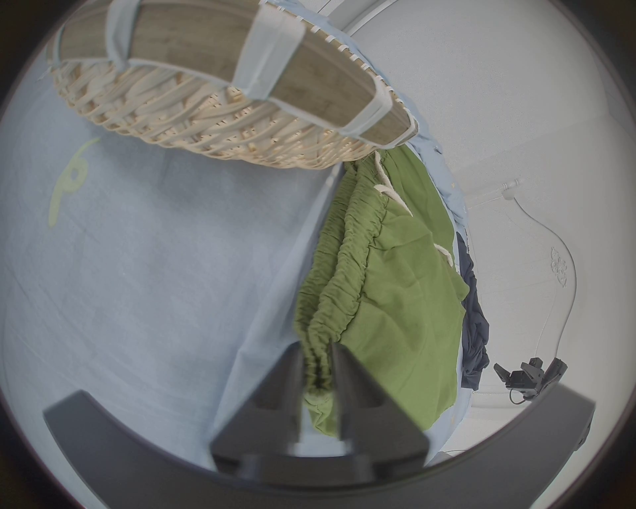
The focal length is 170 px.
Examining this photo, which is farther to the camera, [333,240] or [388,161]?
[388,161]

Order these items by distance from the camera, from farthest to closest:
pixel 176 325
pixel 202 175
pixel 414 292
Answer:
pixel 414 292
pixel 202 175
pixel 176 325

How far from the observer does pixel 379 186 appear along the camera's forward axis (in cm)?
13.6

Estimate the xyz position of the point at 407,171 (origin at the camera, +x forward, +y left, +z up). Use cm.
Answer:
(18.8, -11.3, 10.4)

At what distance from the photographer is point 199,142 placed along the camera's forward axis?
4.2 cm

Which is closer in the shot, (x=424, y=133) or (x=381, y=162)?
(x=381, y=162)

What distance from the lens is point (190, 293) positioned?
68 mm

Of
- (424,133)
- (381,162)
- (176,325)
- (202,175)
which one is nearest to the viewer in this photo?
(176,325)

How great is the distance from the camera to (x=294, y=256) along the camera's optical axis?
107 mm

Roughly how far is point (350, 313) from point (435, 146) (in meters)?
0.819

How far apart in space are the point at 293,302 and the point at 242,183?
0.078 metres

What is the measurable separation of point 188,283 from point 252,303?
0.110 feet

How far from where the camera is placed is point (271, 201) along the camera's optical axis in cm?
10.5

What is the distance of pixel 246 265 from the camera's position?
3.47 inches

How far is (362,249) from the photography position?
0.372 feet

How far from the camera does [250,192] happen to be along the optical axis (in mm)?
97

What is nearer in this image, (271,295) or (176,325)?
(176,325)

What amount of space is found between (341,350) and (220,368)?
6.1 cm

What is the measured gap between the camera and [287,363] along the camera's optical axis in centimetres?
7.1

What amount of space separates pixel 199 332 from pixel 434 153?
0.812 m

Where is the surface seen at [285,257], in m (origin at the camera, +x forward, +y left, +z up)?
(0.103, 0.020, -0.001)

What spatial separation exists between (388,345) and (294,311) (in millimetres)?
61

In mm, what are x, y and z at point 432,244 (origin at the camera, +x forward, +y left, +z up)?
(145, -108, 10)
